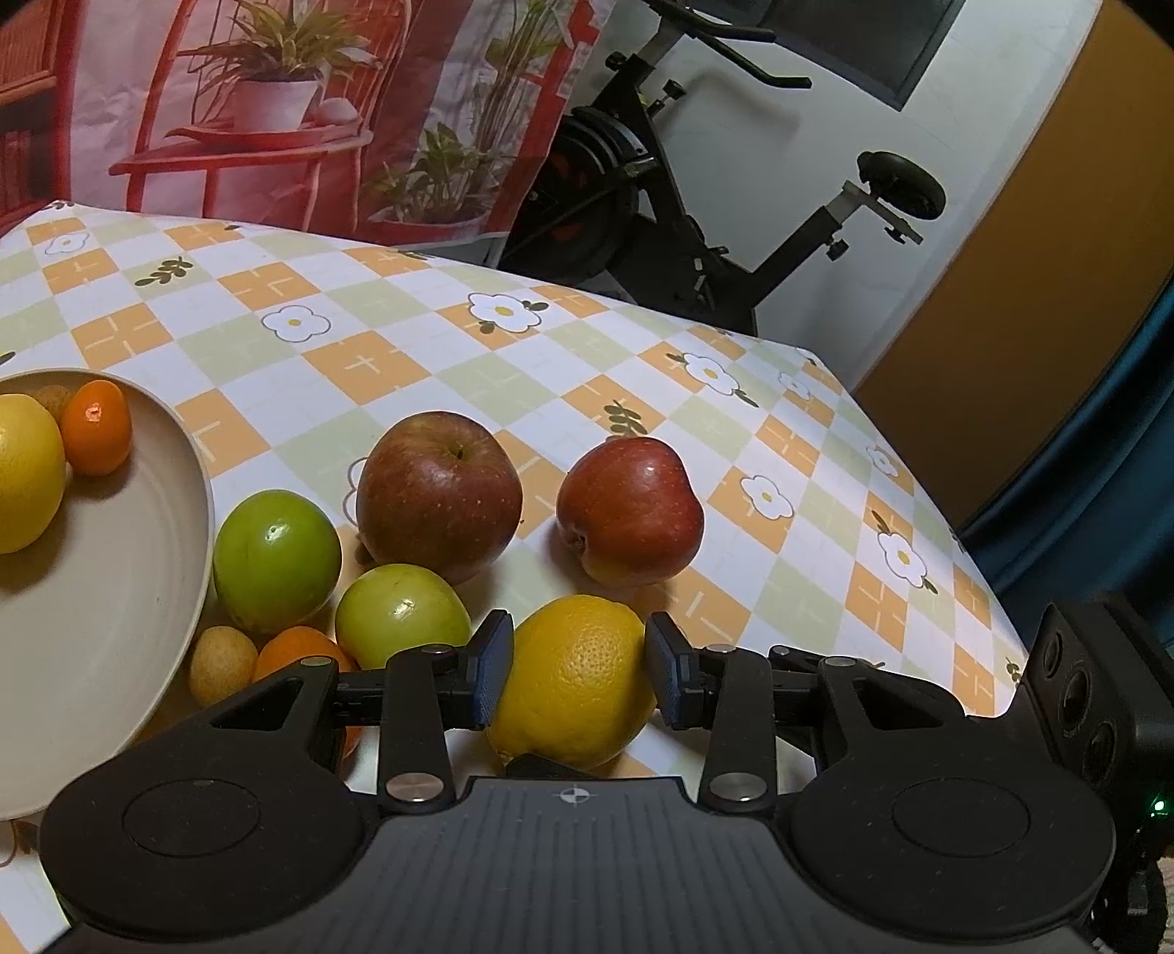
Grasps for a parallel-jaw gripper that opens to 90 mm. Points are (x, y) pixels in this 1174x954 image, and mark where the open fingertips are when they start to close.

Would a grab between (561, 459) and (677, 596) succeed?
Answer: Yes

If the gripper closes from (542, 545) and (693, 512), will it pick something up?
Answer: Yes

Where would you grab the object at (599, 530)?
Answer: [[569, 453], [688, 597]]

